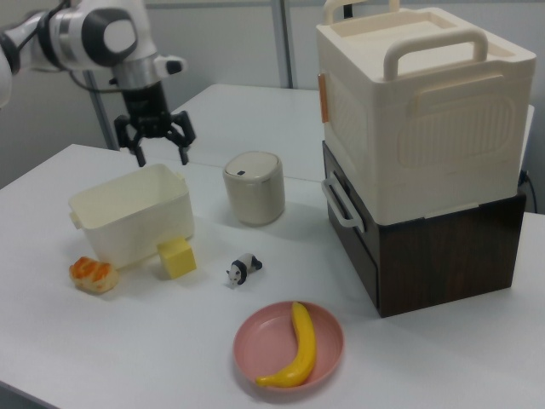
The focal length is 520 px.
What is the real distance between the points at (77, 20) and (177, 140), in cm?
27.8
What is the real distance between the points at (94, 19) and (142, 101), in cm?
17.9
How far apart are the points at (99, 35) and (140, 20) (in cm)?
10.9
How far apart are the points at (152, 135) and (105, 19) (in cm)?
24.9
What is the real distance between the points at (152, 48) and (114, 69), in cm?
7.4
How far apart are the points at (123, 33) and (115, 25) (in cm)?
2.1
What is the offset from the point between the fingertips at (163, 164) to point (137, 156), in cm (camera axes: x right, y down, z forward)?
-5.0, -1.4, -1.1
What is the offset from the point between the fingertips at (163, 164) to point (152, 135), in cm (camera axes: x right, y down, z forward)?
-1.2, -5.2, -4.3
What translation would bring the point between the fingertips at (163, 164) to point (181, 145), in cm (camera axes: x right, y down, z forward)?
4.3, -3.2, -4.5
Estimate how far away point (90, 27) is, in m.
0.777
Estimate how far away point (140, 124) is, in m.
0.971
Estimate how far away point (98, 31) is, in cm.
78.1
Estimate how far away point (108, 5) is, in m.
0.813
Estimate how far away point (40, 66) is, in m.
0.839
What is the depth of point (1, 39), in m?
0.765
